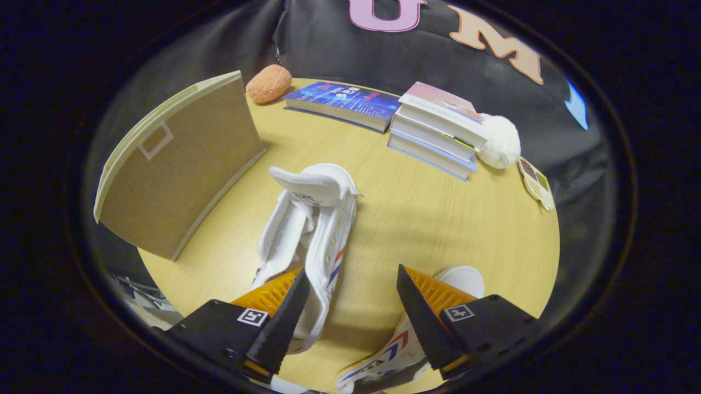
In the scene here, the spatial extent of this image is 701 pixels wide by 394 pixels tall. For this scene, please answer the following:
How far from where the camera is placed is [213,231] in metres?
0.19

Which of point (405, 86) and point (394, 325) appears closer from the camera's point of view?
point (394, 325)

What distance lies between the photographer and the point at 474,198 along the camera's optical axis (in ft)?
0.89

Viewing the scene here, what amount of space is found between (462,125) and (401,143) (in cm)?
11.4

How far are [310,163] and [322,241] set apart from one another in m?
0.17

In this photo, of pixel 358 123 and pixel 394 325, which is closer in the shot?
pixel 394 325

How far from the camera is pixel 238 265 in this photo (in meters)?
0.17

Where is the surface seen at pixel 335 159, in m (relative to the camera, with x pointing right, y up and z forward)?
(-0.031, 0.080, 0.274)

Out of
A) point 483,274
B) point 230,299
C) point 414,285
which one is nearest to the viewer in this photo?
point 414,285

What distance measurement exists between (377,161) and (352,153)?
0.04 metres

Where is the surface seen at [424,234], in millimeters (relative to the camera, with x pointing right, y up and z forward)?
(92, -47, 225)

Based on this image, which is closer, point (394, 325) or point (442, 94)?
point (394, 325)

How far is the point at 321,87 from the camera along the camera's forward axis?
0.37 metres

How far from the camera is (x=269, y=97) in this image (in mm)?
350

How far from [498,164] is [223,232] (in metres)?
0.51

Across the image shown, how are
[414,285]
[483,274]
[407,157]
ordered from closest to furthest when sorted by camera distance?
[414,285] < [483,274] < [407,157]

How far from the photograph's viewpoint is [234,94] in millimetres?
150

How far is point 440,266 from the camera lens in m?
0.20

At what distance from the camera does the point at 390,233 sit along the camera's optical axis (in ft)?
0.72

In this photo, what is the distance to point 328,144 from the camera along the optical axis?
0.958ft

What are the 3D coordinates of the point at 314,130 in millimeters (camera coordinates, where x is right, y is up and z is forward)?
(-79, 160, 308)

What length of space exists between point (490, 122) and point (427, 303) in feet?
1.28

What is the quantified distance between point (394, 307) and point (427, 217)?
0.14 m
